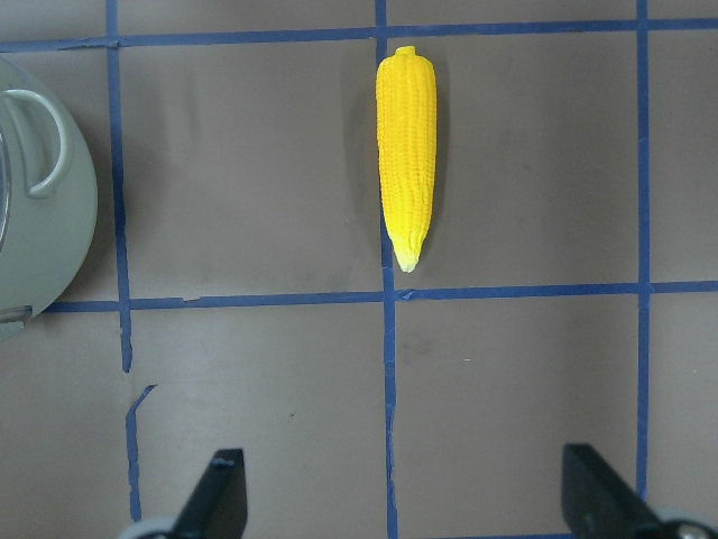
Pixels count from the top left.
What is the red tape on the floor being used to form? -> A grid, but the tape is blue.
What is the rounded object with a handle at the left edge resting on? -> The taped grey-brown surface.
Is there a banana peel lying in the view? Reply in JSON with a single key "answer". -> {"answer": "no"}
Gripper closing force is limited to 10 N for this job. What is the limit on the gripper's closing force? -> The gripper's closing force is limited to 10 N.
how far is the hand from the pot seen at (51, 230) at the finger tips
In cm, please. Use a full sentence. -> The straight-line distance between the gripper tips and the pot seen at (51, 230) is 33.9 cm.
